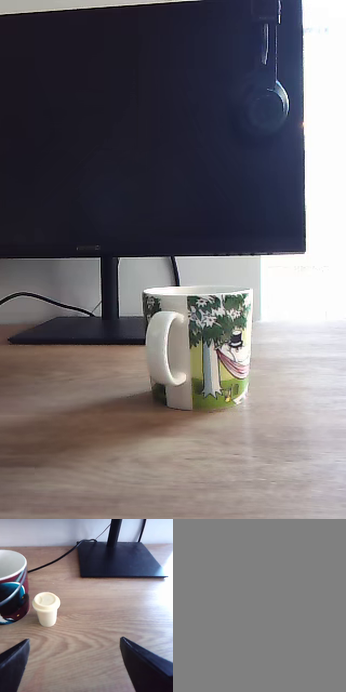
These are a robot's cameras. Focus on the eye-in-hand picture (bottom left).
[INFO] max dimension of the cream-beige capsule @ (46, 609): 0.048 m
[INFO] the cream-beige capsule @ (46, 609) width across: 0.033 m
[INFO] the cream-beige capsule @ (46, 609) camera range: 0.209 m
